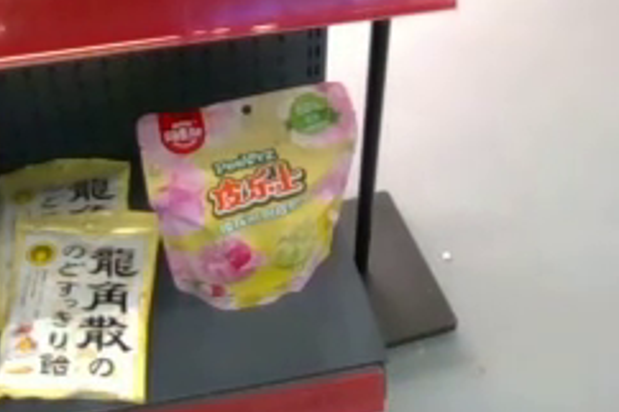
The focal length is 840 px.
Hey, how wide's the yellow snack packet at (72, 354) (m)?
0.119 m
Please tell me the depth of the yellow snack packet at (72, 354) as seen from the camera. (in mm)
704 mm
